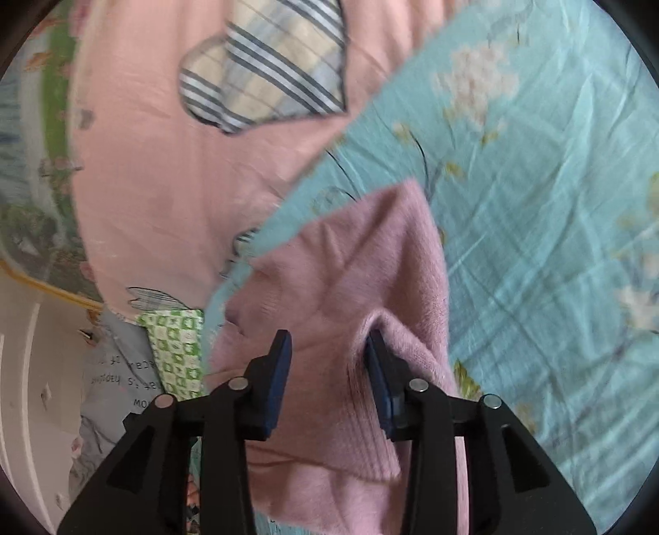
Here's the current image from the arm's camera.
camera depth of the small mauve-pink knitted sweater at [350, 284] - 160 millimetres
the pink quilt at [165, 185] depth value - 254 millimetres
the turquoise floral bedsheet at [536, 185] distance from viewpoint - 84 millimetres
depth of the pink knit sweater at [371, 268] - 150 millimetres
closer to viewer the turquoise floral sheet at [536, 206] vs pixel [236, 285] - The turquoise floral sheet at [536, 206]
line length the pink quilt at [165, 185] to the turquoise floral bedsheet at [536, 185] - 349 millimetres
pixel [407, 317] depth value - 122 millimetres
measured depth of pixel [245, 63] - 161 millimetres
